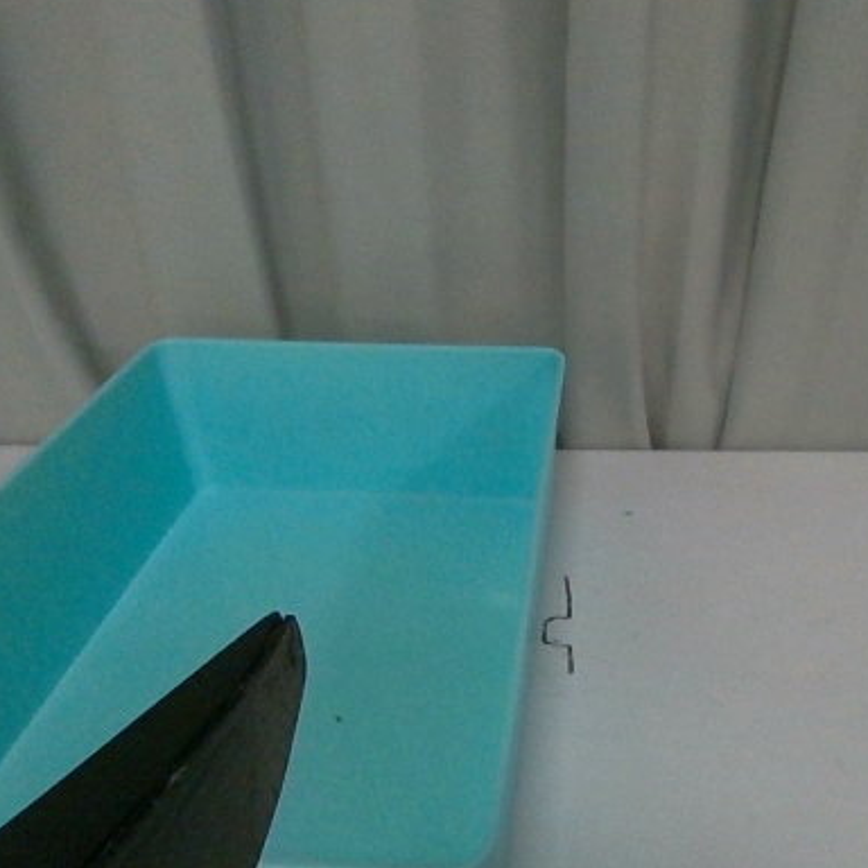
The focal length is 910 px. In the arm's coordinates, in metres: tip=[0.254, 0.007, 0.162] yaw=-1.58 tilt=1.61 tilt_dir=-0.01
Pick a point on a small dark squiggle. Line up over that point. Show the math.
Small dark squiggle: pixel (570, 656)
Going straight down, the gripper lands: below the picture
Error right in the picture ≈ -0.003 m
Error up in the picture ≈ 0.268 m
Picture right, in the arm's axes = (cos(yaw), sin(yaw)) = (cos(-1.58), sin(-1.58)) = (-0.009, -1.000)
Picture up, in the arm's axes = (-sin(yaw), cos(yaw)) = (1.000, -0.009)
Move = error right · picture right + error up · picture up = -0.003 · (-0.009, -1.000) + 0.268 · (1.000, -0.009) = (0.268, 0.001) m
Goal = tip + move = (0.254, 0.007) + (0.268, 0.001) = (0.522, 0.008) m
Distance to move = √(0.268² + 0.001²) = 0.268 m
Lined up already (within 0.02 m)? 0.268 ≥ 0.02, so no
